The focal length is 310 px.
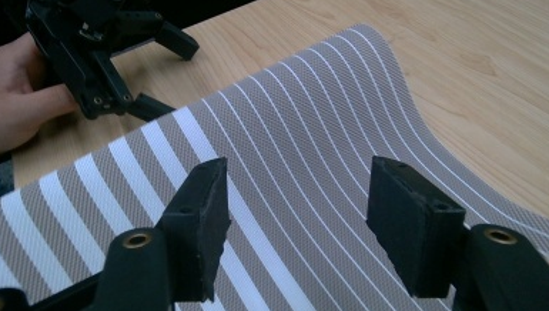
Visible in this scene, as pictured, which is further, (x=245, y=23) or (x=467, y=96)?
(x=245, y=23)

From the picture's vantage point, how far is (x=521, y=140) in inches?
9.58

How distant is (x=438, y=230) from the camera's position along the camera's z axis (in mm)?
74

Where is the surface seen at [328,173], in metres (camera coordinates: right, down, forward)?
(0.041, 0.014, 0.237)

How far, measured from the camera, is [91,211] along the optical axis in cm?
20.7

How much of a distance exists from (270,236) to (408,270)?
139 mm

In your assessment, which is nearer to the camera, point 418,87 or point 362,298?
point 362,298

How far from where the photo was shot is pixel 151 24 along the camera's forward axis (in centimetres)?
28.7

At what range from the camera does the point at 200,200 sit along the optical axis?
3.07 inches

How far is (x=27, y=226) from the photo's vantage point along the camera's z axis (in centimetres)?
19.6

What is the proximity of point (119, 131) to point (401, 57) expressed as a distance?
0.278m

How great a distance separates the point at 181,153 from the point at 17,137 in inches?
6.24

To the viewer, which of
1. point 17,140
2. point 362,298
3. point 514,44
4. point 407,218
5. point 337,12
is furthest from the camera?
point 337,12

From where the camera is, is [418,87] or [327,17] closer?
[418,87]

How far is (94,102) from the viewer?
0.229 m

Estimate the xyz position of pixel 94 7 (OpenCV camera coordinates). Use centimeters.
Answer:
(-13.6, -11.2, 23.4)

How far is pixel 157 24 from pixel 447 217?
0.987ft

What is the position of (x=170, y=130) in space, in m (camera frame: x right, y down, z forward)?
(-0.073, -0.017, 0.216)

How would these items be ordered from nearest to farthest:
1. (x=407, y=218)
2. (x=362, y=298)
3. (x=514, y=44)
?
(x=407, y=218)
(x=362, y=298)
(x=514, y=44)

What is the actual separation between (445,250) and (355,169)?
165 mm

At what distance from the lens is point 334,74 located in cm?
24.7

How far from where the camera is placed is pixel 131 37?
28.2 cm

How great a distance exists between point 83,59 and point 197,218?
0.227 m
